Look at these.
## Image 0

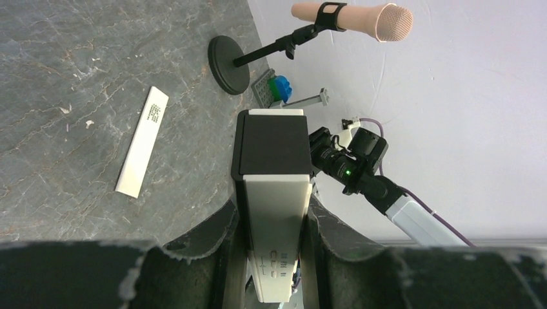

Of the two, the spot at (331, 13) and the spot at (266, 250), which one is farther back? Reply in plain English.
The spot at (331, 13), by depth.
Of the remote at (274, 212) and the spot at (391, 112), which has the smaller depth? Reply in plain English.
The nearer one is the remote at (274, 212).
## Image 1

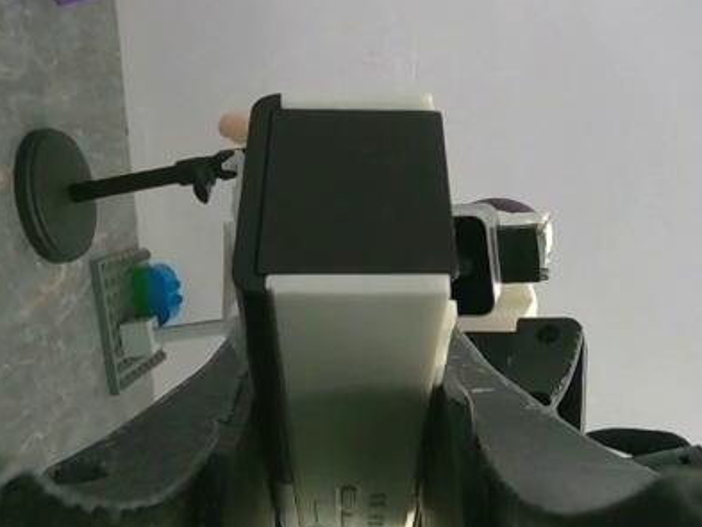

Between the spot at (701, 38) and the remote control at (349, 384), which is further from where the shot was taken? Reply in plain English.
Farther: the spot at (701, 38)
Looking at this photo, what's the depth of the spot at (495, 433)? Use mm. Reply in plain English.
Maybe 85 millimetres.
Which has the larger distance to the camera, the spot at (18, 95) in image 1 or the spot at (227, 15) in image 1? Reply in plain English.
The spot at (227, 15) in image 1 is further away.
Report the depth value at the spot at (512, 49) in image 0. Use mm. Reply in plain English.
Close to 572 millimetres.
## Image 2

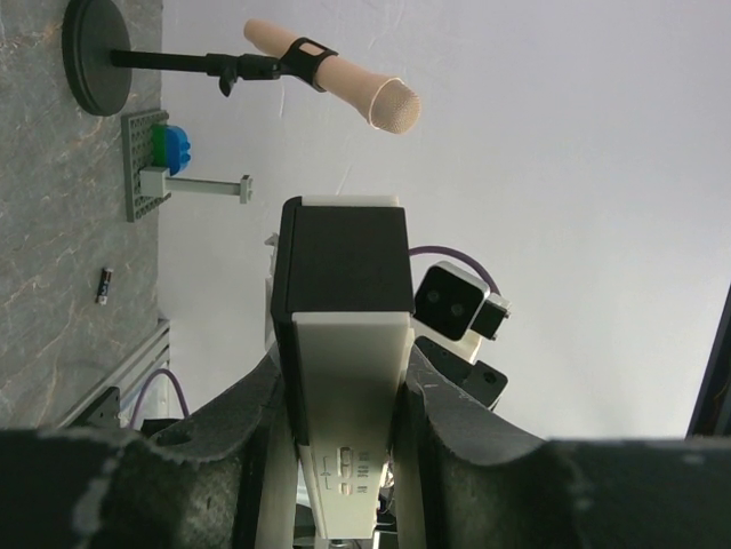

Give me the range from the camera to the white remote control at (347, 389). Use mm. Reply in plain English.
Around 94 millimetres.
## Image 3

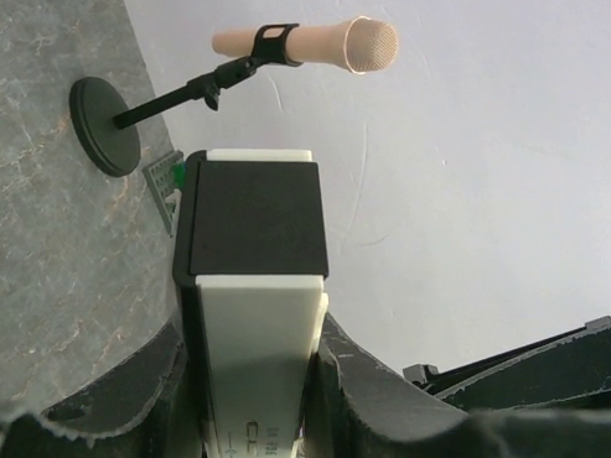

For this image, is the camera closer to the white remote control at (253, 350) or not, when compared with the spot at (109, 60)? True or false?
true
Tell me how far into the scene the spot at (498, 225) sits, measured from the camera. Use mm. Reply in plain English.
It's 795 millimetres away.
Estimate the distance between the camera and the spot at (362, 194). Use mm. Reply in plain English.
It's roughly 807 millimetres from the lens.
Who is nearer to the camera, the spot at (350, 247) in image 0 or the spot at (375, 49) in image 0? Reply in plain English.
The spot at (350, 247) in image 0 is nearer the lens.
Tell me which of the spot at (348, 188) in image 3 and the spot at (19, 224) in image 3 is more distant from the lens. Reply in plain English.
The spot at (348, 188) in image 3 is further away.
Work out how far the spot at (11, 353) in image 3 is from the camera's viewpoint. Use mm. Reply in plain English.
That's 374 millimetres.
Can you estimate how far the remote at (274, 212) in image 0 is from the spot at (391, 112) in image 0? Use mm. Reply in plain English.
That's roughly 690 millimetres.
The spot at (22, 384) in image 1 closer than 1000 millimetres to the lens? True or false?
true
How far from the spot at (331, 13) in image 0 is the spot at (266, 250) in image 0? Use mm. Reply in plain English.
Around 424 millimetres.
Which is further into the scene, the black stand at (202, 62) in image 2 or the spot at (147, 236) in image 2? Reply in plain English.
I think the spot at (147, 236) in image 2.
